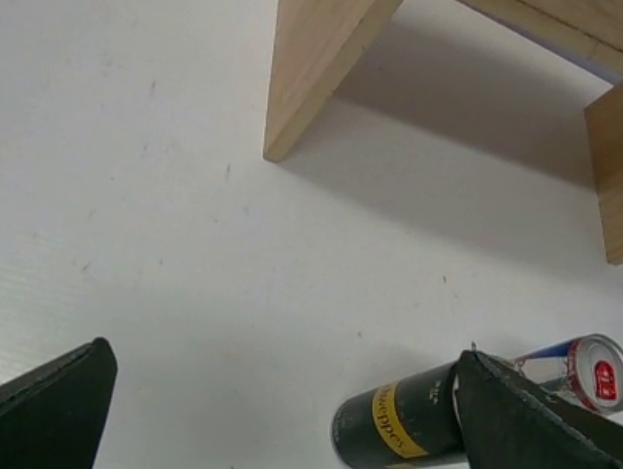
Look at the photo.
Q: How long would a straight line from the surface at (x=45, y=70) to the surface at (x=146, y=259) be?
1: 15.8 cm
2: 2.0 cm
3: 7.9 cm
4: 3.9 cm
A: 1
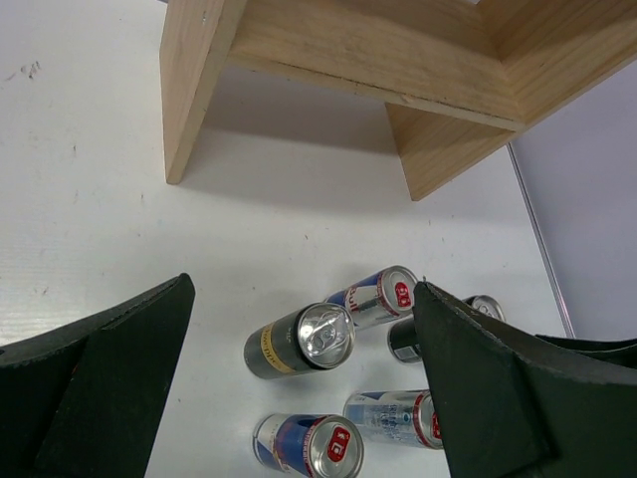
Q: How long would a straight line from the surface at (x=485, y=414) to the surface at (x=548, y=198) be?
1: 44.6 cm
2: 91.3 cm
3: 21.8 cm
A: 2
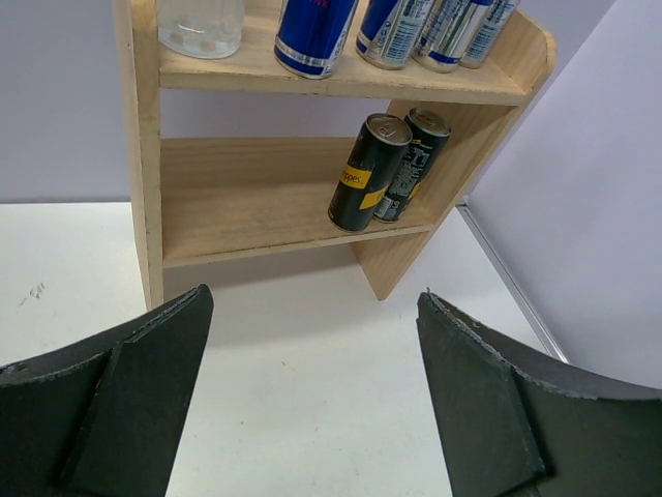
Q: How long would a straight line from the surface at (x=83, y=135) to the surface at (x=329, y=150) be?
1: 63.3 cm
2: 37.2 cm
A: 2
